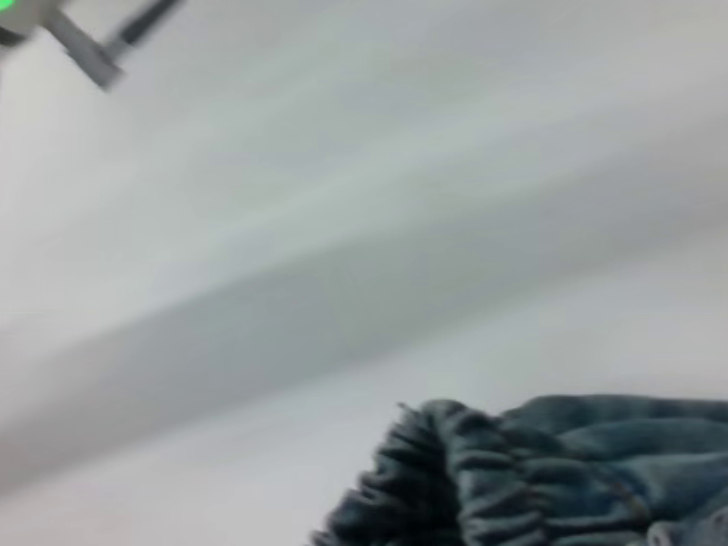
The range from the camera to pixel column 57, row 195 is 49.6 centimeters.
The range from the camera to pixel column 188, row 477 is 36.1 centimeters.
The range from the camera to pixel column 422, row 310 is 37.0 centimeters.
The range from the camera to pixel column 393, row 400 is 35.0 centimeters.
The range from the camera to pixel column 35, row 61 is 59.0 centimeters.
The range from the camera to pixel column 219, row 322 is 40.2 centimeters.
